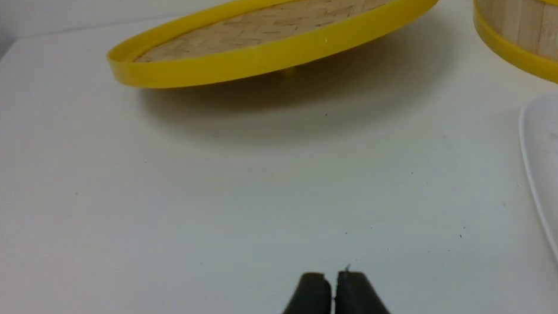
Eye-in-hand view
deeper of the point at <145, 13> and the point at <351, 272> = the point at <145, 13>
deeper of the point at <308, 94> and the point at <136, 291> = the point at <308, 94>
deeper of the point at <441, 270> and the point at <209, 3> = the point at <209, 3>
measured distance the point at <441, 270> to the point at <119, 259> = 186 mm
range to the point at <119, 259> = 324 mm
